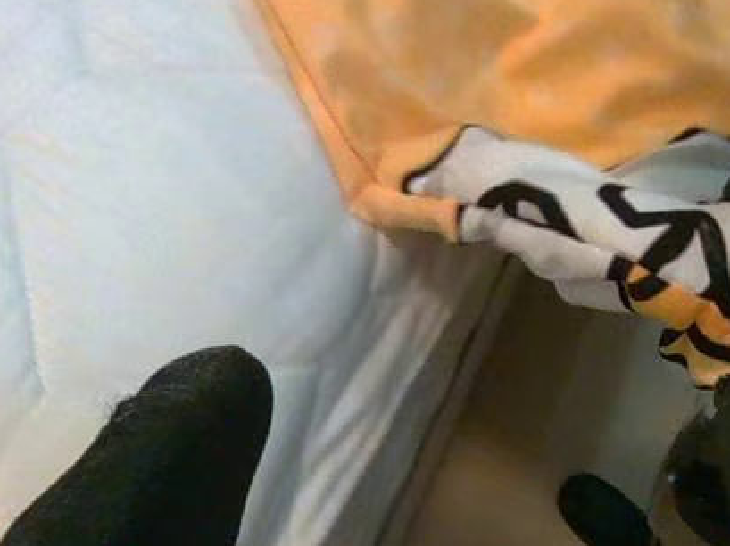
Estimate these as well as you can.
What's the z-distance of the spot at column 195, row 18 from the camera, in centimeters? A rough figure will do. 25cm.
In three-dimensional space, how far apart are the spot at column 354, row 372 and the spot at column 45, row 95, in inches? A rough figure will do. 5in.
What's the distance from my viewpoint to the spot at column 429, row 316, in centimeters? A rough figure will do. 30cm.
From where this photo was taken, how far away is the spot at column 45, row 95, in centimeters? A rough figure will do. 24cm.
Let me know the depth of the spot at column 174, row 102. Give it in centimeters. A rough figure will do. 24cm.
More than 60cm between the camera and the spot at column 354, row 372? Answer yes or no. No.
